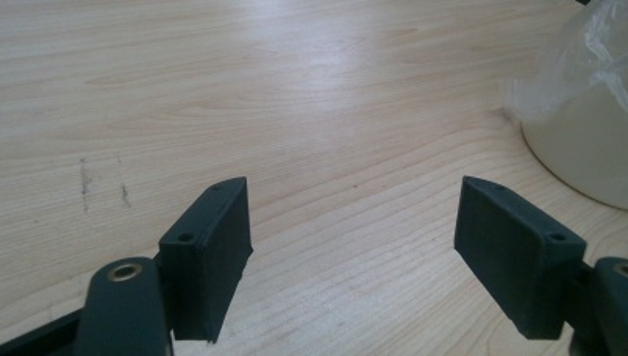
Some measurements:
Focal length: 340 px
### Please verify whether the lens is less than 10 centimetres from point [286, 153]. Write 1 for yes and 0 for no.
0

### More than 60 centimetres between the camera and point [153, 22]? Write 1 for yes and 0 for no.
0

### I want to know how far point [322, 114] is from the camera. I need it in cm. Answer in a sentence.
I'd estimate 26.8 centimetres.

